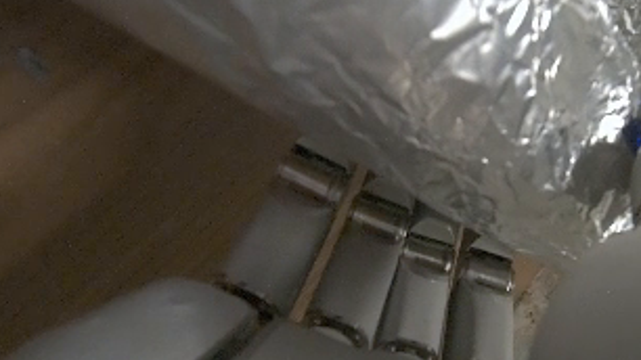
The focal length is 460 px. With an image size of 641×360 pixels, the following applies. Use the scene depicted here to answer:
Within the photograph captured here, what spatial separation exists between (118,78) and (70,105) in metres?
0.014

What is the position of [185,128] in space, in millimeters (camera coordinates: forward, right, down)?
(175, -42, -14)

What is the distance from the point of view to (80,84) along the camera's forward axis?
0.152m

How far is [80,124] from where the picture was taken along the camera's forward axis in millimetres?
156

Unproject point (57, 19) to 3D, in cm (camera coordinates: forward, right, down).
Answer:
(14.4, -6.2, -3.6)

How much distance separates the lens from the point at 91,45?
0.493 feet

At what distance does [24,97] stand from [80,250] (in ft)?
0.154

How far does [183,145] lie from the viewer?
177 mm

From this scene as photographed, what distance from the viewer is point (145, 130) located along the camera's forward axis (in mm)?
168

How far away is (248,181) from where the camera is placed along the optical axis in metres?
0.198

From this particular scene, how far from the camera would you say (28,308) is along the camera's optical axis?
0.557ft

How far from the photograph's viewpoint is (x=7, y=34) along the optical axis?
5.50 inches

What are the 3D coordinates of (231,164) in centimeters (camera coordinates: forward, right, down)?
(19.0, -3.0, -0.4)

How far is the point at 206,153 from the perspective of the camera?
182mm
